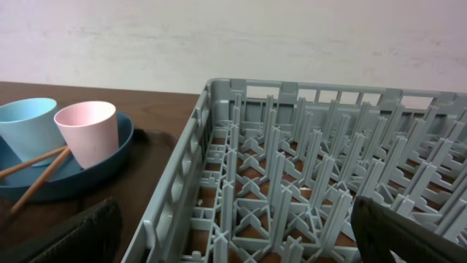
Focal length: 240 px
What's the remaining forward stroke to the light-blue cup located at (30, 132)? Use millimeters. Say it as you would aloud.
two hundred nine millimetres
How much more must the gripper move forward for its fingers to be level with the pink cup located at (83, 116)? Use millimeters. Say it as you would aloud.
two hundred forty-nine millimetres
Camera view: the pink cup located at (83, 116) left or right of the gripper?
left
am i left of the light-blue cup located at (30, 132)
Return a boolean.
false
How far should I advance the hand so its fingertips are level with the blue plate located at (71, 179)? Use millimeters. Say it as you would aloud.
one hundred fifty-seven millimetres
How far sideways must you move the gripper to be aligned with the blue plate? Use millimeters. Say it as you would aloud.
left by one hundred ninety-one millimetres
